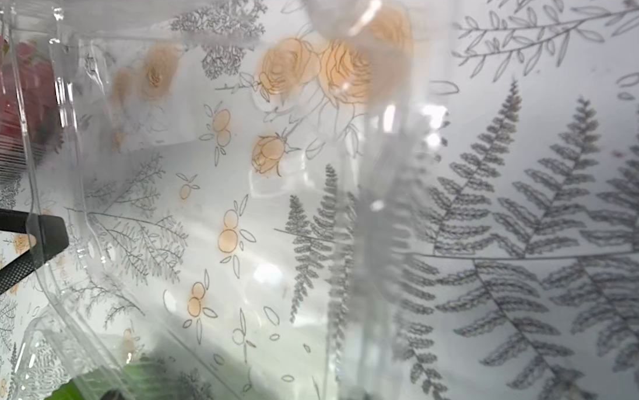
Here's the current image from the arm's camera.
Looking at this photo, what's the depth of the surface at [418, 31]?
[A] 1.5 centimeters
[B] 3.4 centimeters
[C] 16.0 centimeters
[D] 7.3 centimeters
C
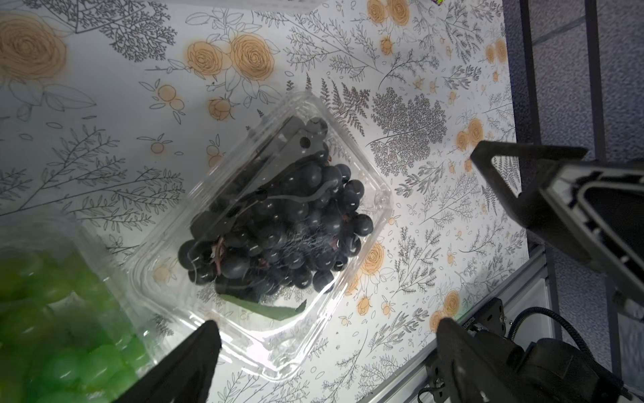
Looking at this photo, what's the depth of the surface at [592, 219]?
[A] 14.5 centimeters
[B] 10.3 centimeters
B
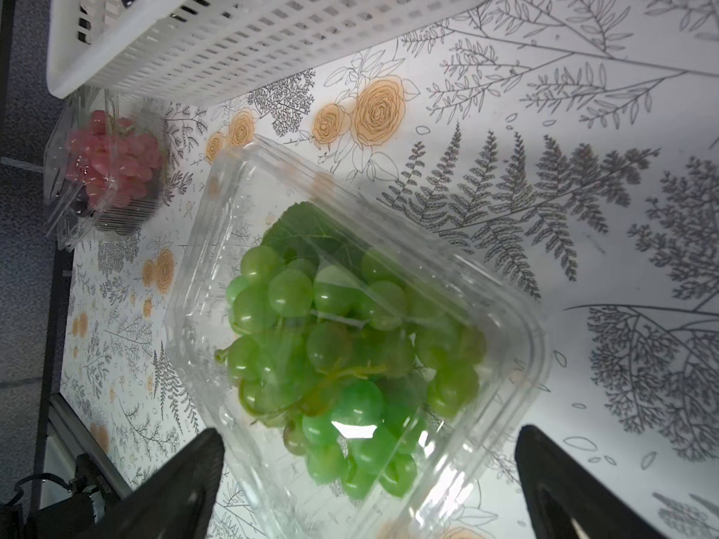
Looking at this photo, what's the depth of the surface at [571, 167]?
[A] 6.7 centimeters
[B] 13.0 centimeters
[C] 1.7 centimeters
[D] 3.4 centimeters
B
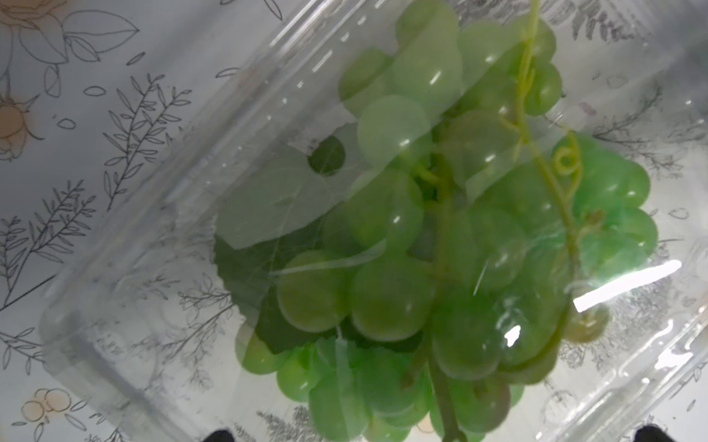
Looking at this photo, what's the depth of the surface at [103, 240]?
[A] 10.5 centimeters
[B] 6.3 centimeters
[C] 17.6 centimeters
C
